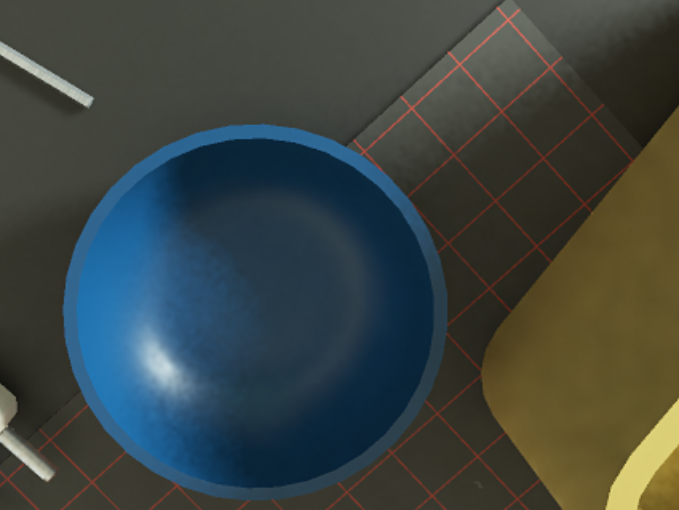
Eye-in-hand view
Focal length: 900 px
Query: Which is more close to camera, point (641,256) or point (229,395)? Return JSON.
Result: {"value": "point (641,256)"}
Query: Tell me how far into the scene the bowl seen at (254,312) sits, measured from the camera. Measure in mm. Return JSON.
Result: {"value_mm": 225}
Query: How much distance separates the camera from point (200,408) in mm? Return JSON.
Result: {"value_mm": 221}
Query: Quick one: depth of point (502,302) in mm? Return JSON.
Result: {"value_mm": 234}
